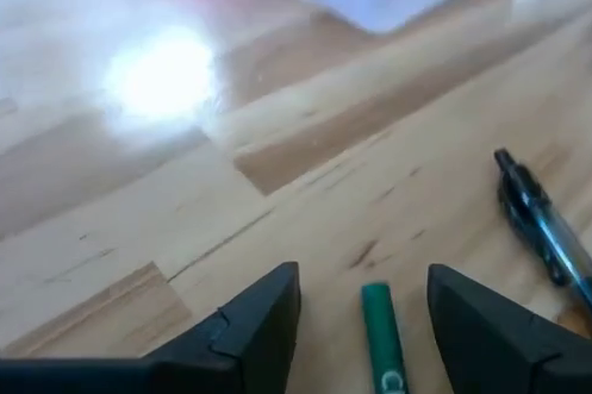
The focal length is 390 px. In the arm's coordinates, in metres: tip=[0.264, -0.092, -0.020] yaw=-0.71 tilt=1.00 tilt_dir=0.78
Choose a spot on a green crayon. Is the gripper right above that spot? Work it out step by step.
Green crayon: at (382, 350)
Going straight down, the gripper lands at: (367, 284)
Gap right in the image ≈ 0.001 m
Gap up in the image ≈ -0.021 m
Image right, in the arm's axes = (cos(yaw), sin(yaw)) = (cos(-0.71), sin(-0.71)) = (0.758, -0.652)
Image up, in the arm's axes = (-sin(yaw), cos(yaw)) = (0.652, 0.758)
Move = gap right × image right + gap up × image up = 0.001 × (0.758, -0.652) + (-0.021) × (0.652, 0.758) = (-0.013, -0.017) m
New position = tip + move = (0.264, -0.092) + (-0.013, -0.017) = (0.251, -0.109) m
Length of the move = √((-0.013)² + (-0.017)²) = 0.021 m
Lined up (within 0.02 m)? 0.021 ≥ 0.02, so no
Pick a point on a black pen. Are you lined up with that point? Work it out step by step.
Black pen: at (549, 238)
Going straight down, the gripper lands at: (367, 284)
Gap right in the image ≈ 0.052 m
Gap up in the image ≈ 0.012 m
Image right, in the arm's axes = (cos(yaw), sin(yaw)) = (cos(-0.71), sin(-0.71)) = (0.758, -0.652)
Image up, in the arm's axes = (-sin(yaw), cos(yaw)) = (0.652, 0.758)
Move = gap right × image right + gap up × image up = 0.052 × (0.758, -0.652) + 0.012 × (0.652, 0.758) = (0.047, -0.025) m
New position = tip + move = (0.264, -0.092) + (0.047, -0.025) = (0.311, -0.117) m
Length of the move = √(0.047² + (-0.025)²) = 0.053 m
Lined up (within 0.02 m)? 0.053 ≥ 0.02, so no
